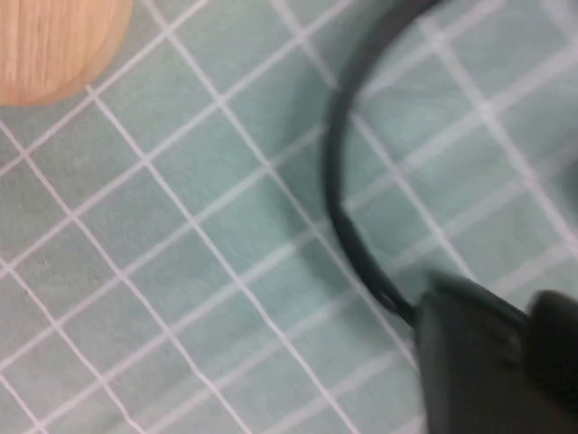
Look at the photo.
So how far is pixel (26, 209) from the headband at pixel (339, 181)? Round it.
16 cm
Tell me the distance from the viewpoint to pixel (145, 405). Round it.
29 cm
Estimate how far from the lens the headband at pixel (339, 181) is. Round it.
26 cm
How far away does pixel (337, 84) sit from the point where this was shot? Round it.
25 cm
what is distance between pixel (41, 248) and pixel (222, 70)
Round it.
13 cm
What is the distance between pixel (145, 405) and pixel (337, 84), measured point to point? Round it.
19 cm
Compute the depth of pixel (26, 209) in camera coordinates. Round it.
28 cm
